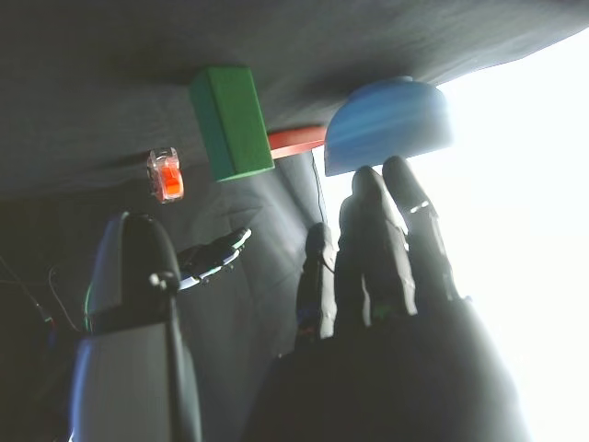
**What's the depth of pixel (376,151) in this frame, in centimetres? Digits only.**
24.5

